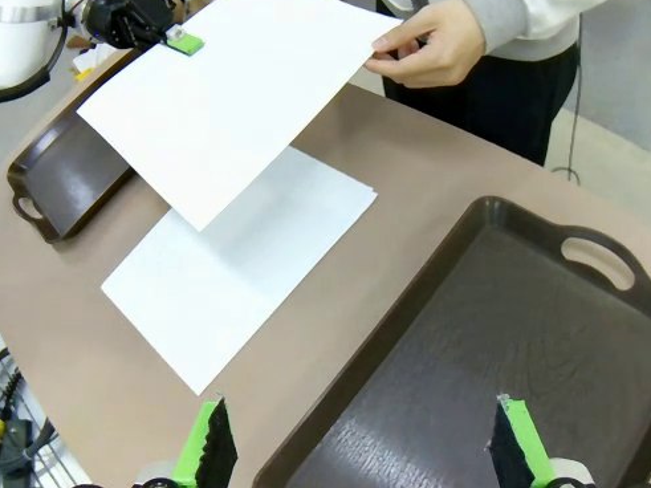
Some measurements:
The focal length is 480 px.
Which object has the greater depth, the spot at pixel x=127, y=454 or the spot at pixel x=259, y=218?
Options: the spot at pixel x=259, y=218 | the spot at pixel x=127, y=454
the spot at pixel x=259, y=218
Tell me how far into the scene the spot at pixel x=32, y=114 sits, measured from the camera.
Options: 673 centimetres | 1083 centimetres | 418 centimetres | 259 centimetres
259 centimetres
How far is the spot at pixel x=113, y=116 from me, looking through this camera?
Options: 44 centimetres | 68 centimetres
44 centimetres
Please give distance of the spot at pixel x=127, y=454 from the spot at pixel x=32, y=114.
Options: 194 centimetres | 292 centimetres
292 centimetres
